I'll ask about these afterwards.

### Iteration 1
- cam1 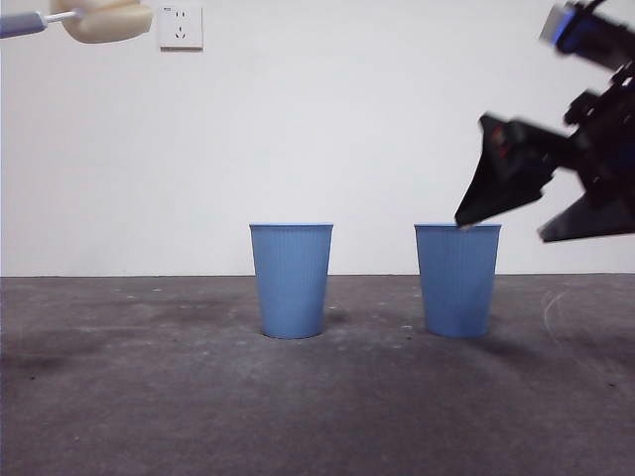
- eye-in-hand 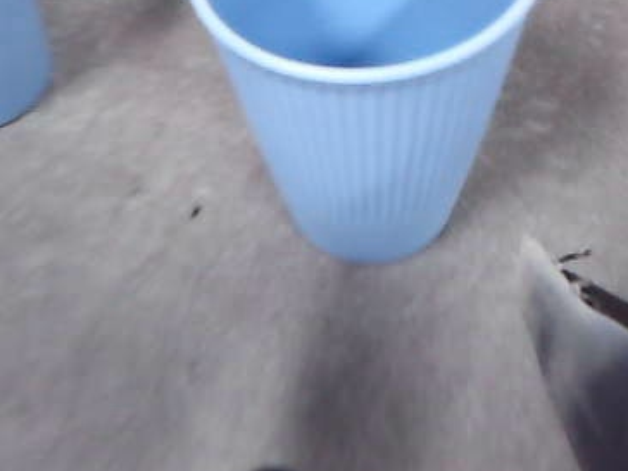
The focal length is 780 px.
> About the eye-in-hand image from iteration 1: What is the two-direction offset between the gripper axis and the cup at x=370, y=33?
right 35 mm, then up 10 mm

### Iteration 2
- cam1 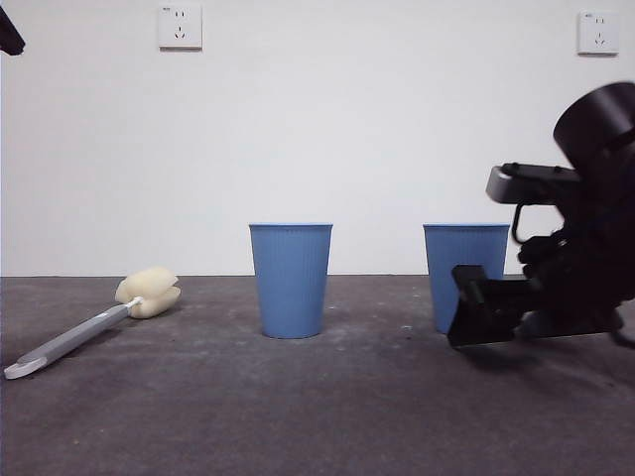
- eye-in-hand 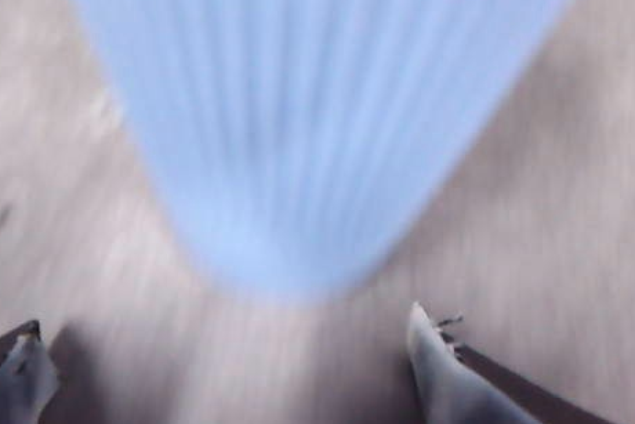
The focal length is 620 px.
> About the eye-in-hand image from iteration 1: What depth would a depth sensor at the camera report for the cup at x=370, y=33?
249 mm
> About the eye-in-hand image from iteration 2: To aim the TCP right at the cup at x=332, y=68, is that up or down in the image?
up
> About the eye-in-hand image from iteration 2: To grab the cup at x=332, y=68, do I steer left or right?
right
